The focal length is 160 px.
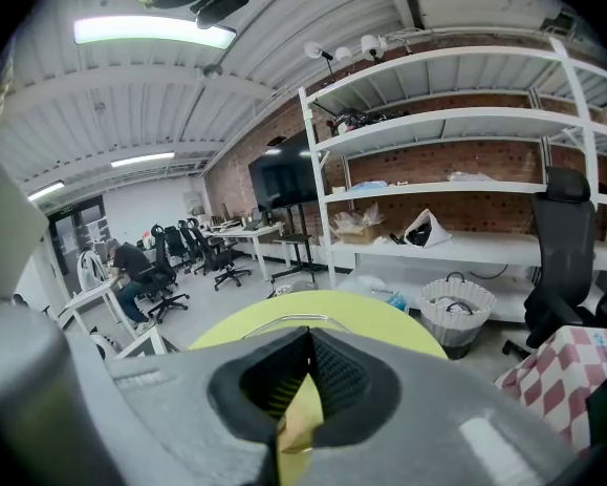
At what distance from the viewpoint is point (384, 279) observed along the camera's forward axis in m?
1.429

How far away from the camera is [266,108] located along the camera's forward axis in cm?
192.3

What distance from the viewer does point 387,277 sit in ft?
4.756

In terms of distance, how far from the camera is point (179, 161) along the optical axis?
308.0 centimetres

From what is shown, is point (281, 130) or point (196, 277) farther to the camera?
point (196, 277)

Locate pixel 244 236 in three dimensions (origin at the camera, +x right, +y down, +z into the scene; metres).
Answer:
(-0.867, -0.096, 2.258)

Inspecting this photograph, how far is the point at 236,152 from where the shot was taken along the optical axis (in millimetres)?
2935

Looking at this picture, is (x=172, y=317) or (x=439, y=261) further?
(x=172, y=317)

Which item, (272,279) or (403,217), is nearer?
(403,217)

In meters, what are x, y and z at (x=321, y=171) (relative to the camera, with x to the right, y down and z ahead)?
(0.148, -0.600, 1.263)

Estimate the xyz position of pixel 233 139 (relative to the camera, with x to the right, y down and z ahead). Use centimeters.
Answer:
(-135.3, -200.3, 260.7)

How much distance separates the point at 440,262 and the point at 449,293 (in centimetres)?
60.2

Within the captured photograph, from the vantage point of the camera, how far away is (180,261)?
13.014ft

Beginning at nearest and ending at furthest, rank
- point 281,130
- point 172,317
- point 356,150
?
point 356,150, point 172,317, point 281,130

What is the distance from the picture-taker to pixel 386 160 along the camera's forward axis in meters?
1.428

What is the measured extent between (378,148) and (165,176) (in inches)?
194.22

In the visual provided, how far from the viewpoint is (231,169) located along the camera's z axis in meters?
3.217

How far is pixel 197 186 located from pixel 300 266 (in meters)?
4.301

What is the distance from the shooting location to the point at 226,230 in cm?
304.5

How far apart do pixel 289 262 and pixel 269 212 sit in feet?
3.010

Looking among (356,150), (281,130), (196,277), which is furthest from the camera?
(196,277)

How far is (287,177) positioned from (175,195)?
13.512 ft

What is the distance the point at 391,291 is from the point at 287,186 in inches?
59.23
